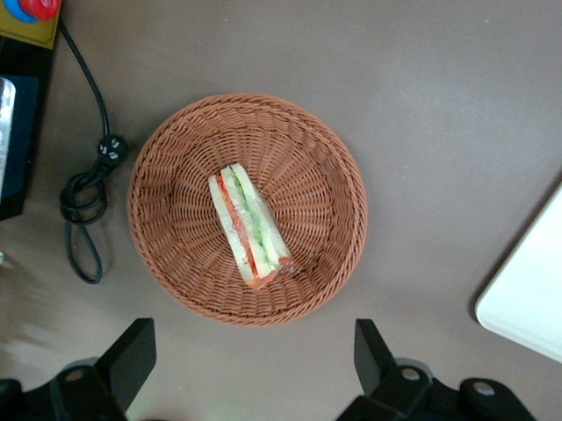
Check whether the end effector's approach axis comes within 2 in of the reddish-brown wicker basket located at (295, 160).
No.
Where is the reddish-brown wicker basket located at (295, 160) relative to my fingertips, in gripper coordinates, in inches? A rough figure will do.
Move 1 in to the right, 3 in up and 11 in forward.
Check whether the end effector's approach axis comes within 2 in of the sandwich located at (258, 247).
Yes.
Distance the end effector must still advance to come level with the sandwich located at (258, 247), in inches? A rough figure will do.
8 in along the approach axis.
